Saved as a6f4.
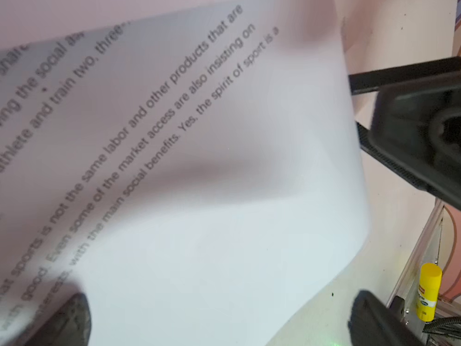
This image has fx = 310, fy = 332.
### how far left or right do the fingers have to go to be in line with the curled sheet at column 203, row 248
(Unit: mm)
4 mm to the left.

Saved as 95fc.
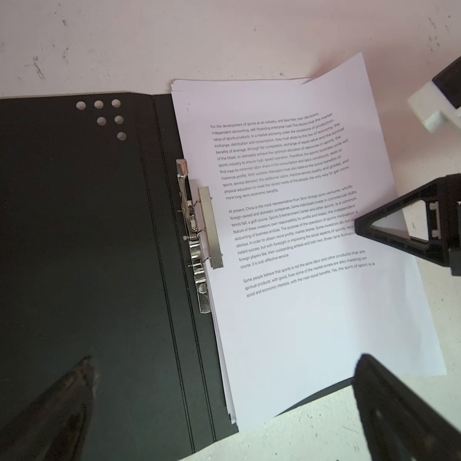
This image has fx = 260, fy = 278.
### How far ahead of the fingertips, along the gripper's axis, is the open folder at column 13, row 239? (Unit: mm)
125 mm.

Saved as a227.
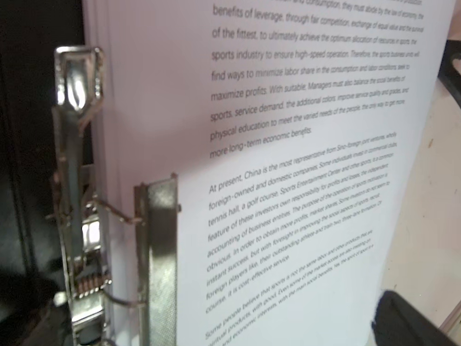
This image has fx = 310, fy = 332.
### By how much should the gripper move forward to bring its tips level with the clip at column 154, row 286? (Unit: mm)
11 mm.

